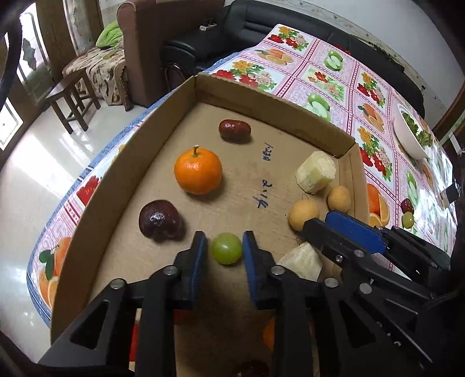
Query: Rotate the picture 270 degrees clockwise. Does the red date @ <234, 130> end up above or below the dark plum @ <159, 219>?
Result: Above.
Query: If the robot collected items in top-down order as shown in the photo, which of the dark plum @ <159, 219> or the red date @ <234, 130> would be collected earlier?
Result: The red date.
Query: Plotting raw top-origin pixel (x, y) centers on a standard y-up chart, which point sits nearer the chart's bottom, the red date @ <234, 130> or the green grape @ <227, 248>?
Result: The red date.
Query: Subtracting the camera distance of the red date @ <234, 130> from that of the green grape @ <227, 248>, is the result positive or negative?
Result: Negative.
